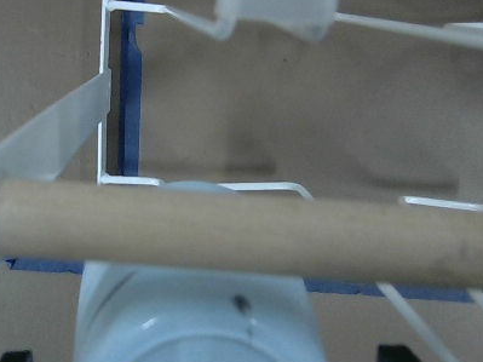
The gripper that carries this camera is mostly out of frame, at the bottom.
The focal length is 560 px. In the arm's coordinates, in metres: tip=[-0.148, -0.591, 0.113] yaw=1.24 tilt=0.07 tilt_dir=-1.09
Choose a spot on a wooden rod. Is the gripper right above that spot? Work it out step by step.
Wooden rod: at (62, 220)
Spot straight below the gripper: (196, 236)
Offset right in the picture ≈ -0.022 m
Offset up in the picture ≈ 0.059 m
Picture right, in the arm's axes = (cos(yaw), sin(yaw)) = (cos(1.24), sin(1.24)) = (0.325, 0.946)
Picture up, in the arm's axes = (-sin(yaw), cos(yaw)) = (-0.946, 0.325)
Move = offset right × picture right + offset up × picture up = -0.022 × (0.325, 0.946) + 0.059 × (-0.946, 0.325) = (-0.063, -0.002) m
New position = tip + move = (-0.148, -0.591) + (-0.063, -0.002) = (-0.211, -0.593) m
Distance to move = √((-0.063)² + (-0.002)²) = 0.063 m
Lined up (within 0.02 m)? 0.063 ≥ 0.02, so no
